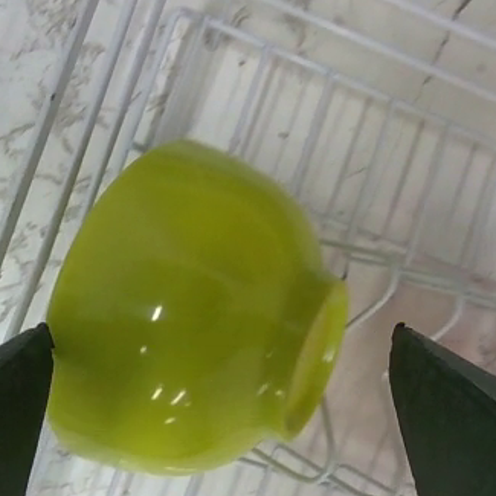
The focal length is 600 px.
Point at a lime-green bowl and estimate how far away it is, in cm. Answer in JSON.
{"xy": [196, 319], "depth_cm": 15.0}
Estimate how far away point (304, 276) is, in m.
0.17
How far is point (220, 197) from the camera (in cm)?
16.4
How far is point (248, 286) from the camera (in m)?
0.16
